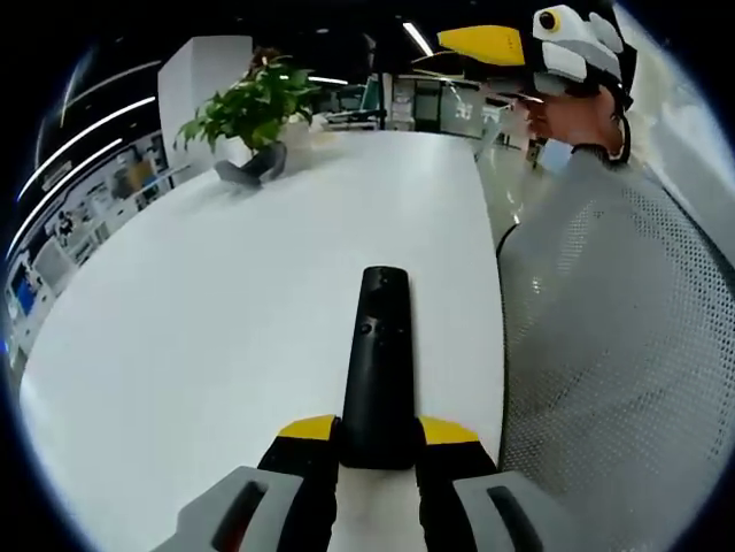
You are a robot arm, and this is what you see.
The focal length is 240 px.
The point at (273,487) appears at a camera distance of 47 millimetres.
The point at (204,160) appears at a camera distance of 1754 millimetres.
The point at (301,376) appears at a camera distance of 140 millimetres.
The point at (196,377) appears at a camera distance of 132 millimetres.
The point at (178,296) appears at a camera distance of 195 millimetres.
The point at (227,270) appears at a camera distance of 221 millimetres.
